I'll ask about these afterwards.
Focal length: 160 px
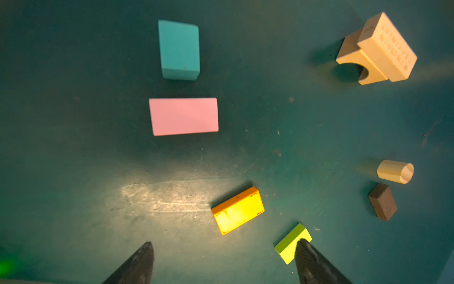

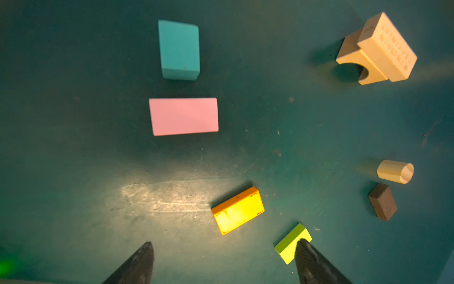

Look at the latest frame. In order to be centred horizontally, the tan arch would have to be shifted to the left.
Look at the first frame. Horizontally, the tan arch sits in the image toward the right.
